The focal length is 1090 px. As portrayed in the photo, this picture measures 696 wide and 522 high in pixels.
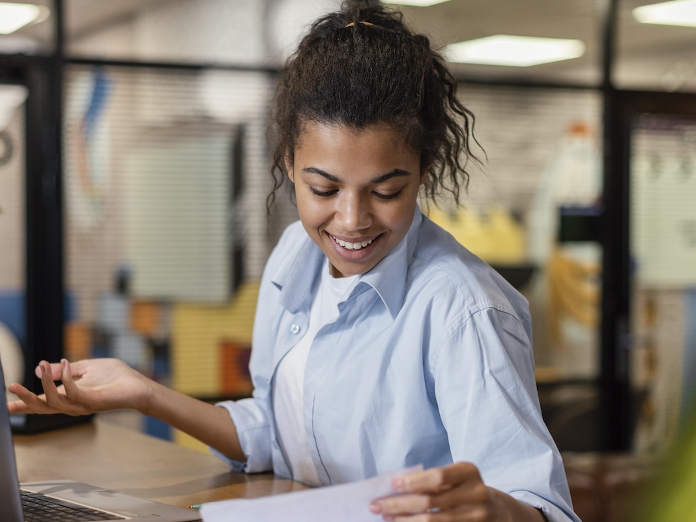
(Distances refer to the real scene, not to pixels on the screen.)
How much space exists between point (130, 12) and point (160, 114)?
0.40 metres

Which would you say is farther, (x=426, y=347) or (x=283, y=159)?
(x=283, y=159)

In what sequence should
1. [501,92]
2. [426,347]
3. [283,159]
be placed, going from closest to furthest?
1. [426,347]
2. [283,159]
3. [501,92]

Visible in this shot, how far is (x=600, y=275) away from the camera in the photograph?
500cm

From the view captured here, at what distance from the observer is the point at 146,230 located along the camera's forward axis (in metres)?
4.30

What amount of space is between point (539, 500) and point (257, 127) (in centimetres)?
328

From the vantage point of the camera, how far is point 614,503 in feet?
9.26

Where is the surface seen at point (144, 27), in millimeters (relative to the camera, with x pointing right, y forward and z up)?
(-800, 4278, 919)

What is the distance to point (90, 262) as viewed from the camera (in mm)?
4233

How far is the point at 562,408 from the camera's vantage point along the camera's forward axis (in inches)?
195

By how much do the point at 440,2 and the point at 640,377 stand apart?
1.92 metres

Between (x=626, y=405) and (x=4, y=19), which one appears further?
(x=626, y=405)

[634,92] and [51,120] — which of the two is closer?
[51,120]

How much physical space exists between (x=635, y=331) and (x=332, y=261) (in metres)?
3.66

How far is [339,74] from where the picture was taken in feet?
5.23

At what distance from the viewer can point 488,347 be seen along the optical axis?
144 centimetres

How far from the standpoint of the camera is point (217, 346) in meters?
4.42

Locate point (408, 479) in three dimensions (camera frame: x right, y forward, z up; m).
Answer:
(0.06, 1.03, -0.21)

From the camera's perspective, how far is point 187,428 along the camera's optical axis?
1.73 meters

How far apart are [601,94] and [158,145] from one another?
2.04 m

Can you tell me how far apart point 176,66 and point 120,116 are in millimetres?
304

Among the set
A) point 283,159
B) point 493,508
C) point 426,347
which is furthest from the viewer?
point 283,159

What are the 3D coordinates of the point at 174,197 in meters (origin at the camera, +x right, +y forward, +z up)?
(-0.69, 4.33, 0.25)
